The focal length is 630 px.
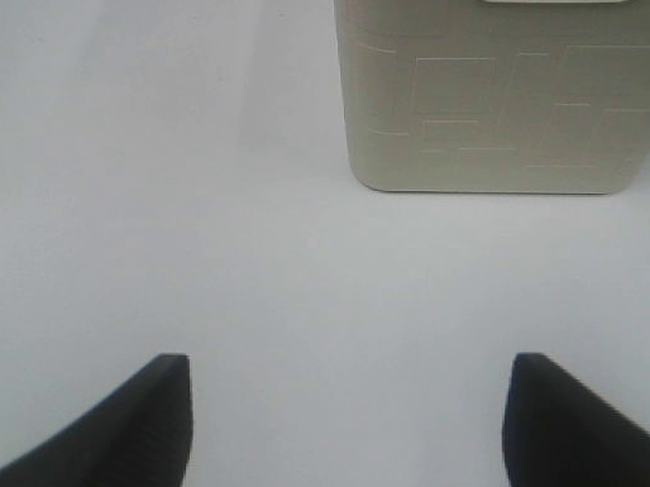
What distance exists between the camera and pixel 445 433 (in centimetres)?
36.7

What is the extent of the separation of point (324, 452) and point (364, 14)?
0.800 ft

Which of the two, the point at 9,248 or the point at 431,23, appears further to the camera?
the point at 9,248

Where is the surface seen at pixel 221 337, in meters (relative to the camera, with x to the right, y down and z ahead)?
(-0.066, 0.060, 0.407)

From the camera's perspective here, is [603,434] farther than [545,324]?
No

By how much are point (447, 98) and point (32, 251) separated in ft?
0.968

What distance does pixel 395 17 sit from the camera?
0.338 m

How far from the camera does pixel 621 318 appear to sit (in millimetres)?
403

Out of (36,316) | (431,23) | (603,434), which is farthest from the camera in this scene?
(36,316)

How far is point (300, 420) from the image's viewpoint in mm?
374

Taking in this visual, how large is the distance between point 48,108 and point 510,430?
51.3 centimetres

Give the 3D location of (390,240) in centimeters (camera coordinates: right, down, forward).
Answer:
(4.6, -0.2, 44.8)

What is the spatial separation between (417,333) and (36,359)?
0.234 meters

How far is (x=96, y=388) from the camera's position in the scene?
0.380m

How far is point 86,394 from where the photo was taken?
378mm

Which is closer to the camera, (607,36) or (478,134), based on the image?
(607,36)

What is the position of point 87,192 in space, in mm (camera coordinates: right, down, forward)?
(-174, -37, 475)

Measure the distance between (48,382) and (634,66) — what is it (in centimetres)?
38.5

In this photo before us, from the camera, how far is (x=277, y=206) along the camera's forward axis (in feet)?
1.539

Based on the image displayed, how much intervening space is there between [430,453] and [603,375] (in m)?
0.117

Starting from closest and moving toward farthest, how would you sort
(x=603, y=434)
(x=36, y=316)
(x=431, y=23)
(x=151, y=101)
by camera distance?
(x=603, y=434), (x=431, y=23), (x=36, y=316), (x=151, y=101)

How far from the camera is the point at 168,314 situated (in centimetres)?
41.2

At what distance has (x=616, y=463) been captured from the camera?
3.14 inches
